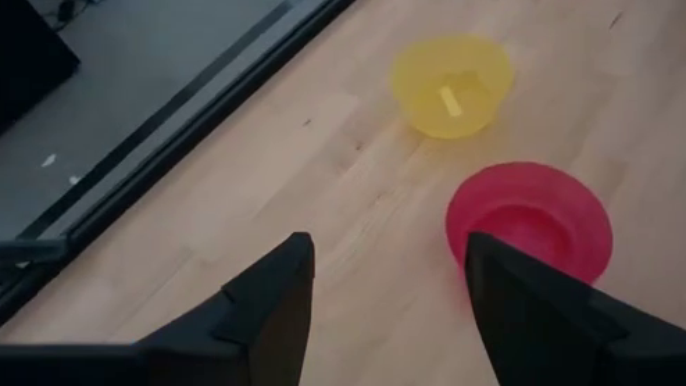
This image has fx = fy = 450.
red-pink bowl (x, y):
(529, 217)
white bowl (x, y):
not in the image
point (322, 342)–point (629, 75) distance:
15.9 in
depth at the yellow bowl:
19.1 in
